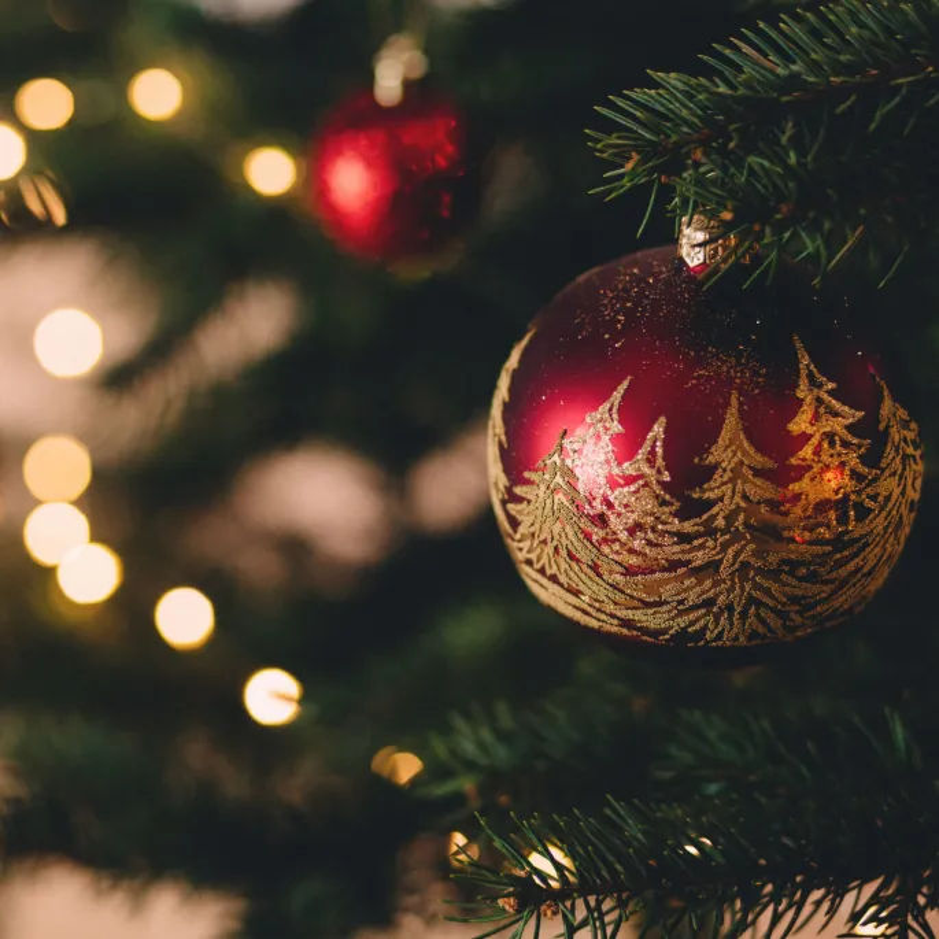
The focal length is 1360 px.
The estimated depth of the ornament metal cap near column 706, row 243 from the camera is 23.7 cm.
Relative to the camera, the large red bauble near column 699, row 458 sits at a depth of 24.3 cm.
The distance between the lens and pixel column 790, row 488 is 24.4 cm.
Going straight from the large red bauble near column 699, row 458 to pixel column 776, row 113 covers 6.1 cm.
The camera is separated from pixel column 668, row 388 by 24.5 cm.
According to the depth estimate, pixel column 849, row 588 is 25.8 cm from the camera.
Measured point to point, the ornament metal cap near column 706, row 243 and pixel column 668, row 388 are 2.7 cm apart.
